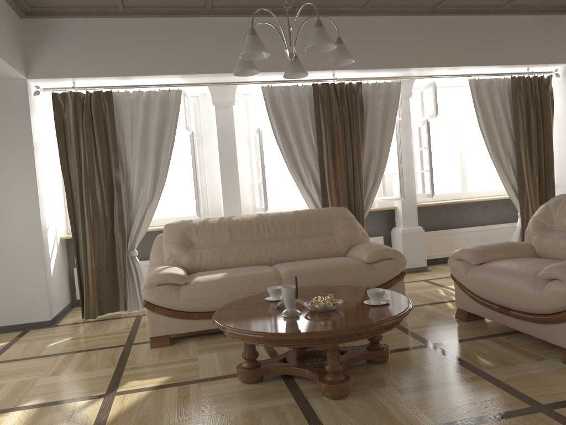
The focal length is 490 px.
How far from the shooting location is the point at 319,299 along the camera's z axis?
2.72 m

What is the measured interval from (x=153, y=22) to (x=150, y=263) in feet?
7.60

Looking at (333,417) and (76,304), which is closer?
(333,417)

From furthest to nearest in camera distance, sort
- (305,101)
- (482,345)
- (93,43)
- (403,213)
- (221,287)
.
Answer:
1. (403,213)
2. (305,101)
3. (93,43)
4. (221,287)
5. (482,345)

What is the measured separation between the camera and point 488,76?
18.5 feet

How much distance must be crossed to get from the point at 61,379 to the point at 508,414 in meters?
2.58

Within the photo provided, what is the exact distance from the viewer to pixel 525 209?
5.69 metres

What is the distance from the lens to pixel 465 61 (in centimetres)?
540

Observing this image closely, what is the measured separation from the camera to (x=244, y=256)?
4.25 meters

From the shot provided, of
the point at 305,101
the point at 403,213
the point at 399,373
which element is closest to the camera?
the point at 399,373

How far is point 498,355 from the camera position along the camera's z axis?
2.92 m

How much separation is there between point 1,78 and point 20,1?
708 mm

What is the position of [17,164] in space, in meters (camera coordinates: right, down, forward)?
(-2.44, -0.44, 4.51)

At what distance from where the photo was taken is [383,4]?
4997 mm

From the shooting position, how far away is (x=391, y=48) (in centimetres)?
522

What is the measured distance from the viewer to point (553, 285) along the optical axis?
8.94 feet

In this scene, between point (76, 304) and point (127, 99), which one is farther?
point (76, 304)

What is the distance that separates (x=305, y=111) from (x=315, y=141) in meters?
0.34

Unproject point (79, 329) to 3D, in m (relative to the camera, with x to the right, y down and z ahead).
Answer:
(-1.83, 1.05, 4.39)

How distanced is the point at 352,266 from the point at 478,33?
326cm

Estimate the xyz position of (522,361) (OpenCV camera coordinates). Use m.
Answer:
(1.37, 0.85, 2.80)

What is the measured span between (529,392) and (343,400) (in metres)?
0.90

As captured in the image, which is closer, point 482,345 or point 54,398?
point 54,398
